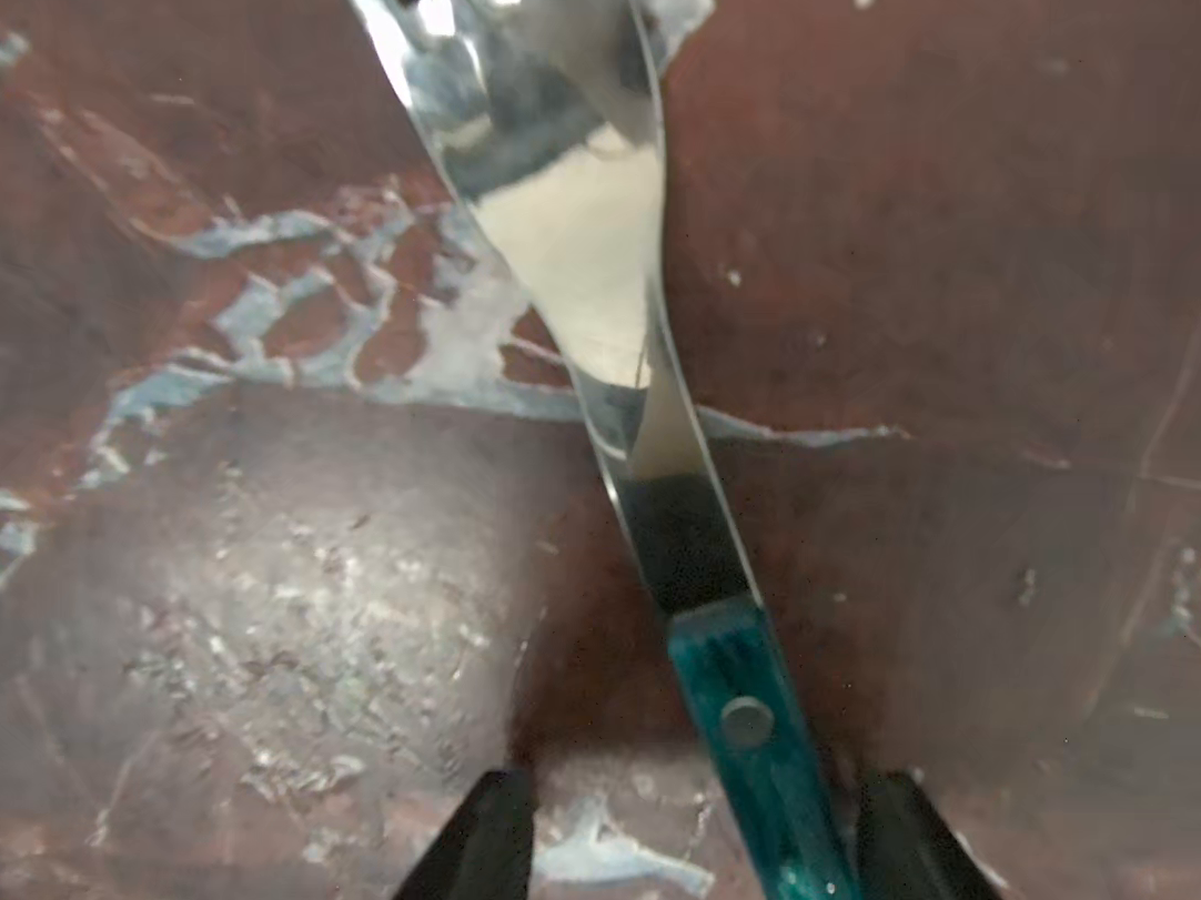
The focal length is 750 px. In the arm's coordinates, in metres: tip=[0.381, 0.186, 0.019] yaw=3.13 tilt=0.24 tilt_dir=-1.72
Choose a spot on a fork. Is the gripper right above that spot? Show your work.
Fork: at (512, 56)
Spot straight below the gripper: (694, 783)
Error right in the image ≈ -0.019 m
Error up in the image ≈ 0.084 m
Image right, in the arm's axes = (cos(yaw), sin(yaw)) = (cos(3.13), sin(3.13)) = (-1.000, 0.012)
Image up, in the arm's axes = (-sin(yaw), cos(yaw)) = (-0.012, -1.000)
Move = error right · image right + error up · image up = -0.019 · (-1.000, 0.012) + 0.084 · (-0.012, -1.000) = (0.018, -0.084) m
Goal = tip + move = (0.381, 0.186) + (0.018, -0.084) = (0.399, 0.102) m
Length of the move = √(0.018² + (-0.084)²) = 0.086 m
Lined up (within 0.02 m)? 0.086 ≥ 0.02, so no
